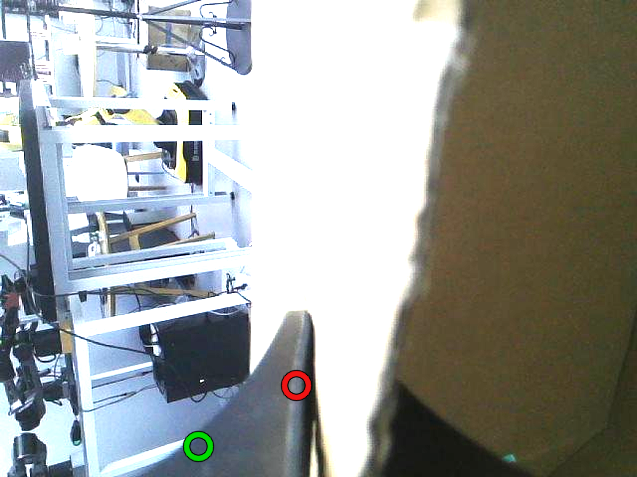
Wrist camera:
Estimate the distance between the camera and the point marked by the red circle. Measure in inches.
3.2 in
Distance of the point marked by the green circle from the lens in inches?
2.6 in
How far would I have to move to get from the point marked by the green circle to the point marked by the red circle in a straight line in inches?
0.8 in
